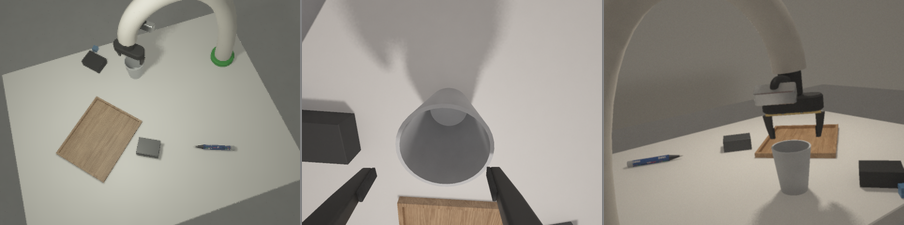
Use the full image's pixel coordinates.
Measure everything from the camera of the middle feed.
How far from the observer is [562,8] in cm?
15.9

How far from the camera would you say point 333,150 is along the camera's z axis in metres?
0.191

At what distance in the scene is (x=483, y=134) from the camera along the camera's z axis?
0.136 m

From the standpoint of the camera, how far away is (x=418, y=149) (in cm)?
15.0

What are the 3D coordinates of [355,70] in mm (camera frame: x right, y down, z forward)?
(-111, -49, 186)

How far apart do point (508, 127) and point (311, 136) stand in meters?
0.237

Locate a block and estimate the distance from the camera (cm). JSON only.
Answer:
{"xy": [329, 137], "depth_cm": 18.4}

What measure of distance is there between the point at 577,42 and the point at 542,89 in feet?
0.190

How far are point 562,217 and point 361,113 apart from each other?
0.361 meters

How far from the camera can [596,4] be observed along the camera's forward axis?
15.8 cm

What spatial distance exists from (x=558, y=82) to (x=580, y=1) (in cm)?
7.9

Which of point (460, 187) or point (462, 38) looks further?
point (460, 187)

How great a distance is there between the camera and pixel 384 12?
0.536 feet

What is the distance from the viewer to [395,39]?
0.567ft

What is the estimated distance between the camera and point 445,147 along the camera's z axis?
17.2 centimetres

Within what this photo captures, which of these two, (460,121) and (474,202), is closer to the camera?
(460,121)

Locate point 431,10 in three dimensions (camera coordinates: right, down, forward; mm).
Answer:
(-21, -103, 162)

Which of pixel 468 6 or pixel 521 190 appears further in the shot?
pixel 521 190

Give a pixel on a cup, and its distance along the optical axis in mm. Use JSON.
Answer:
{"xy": [445, 141], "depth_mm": 182}
